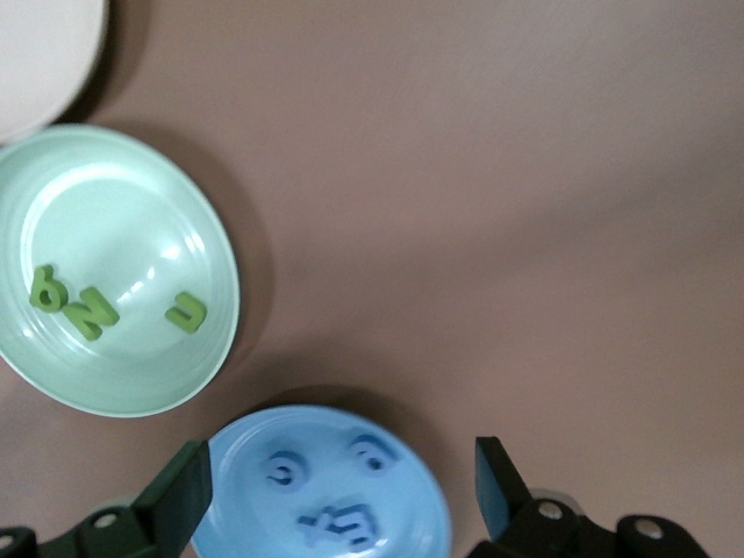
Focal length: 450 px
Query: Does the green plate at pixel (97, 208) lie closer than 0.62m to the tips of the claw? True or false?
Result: True
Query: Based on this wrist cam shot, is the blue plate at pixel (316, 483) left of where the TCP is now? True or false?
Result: True
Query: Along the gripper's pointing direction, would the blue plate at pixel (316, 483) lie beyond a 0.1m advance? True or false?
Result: True
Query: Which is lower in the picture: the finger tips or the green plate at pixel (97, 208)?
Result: The finger tips
